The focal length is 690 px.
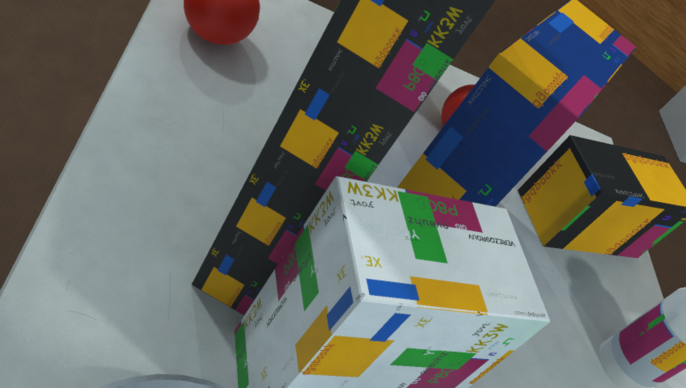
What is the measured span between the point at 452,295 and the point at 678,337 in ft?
0.914

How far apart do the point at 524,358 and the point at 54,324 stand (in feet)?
1.090

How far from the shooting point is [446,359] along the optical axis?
1.120 ft

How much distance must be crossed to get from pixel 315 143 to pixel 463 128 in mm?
142

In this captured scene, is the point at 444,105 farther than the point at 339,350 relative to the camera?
Yes

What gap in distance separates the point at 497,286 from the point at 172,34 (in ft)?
1.254

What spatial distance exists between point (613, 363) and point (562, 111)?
0.804ft

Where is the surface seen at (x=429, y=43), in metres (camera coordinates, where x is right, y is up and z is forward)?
(0.036, 0.063, 0.286)

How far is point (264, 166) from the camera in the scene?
0.355 m

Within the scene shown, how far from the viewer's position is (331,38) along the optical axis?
11.77 inches

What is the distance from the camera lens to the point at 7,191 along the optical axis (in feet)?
3.699

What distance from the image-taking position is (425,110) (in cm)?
68.0

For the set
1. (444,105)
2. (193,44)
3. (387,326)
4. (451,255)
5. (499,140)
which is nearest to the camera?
(387,326)

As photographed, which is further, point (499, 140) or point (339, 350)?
point (499, 140)

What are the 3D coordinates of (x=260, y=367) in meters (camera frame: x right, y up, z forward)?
(-0.045, -0.095, 0.376)

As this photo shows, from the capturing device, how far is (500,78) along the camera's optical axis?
16.36 inches

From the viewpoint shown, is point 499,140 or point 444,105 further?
point 444,105

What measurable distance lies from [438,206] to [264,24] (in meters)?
0.371

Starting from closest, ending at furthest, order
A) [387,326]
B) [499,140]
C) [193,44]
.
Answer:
[387,326] → [499,140] → [193,44]

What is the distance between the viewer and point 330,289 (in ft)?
1.023

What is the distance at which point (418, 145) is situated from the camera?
63.7 cm

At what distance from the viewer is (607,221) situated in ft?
1.991

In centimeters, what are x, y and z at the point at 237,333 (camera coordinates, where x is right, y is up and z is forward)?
(-6.4, -8.5, 41.9)
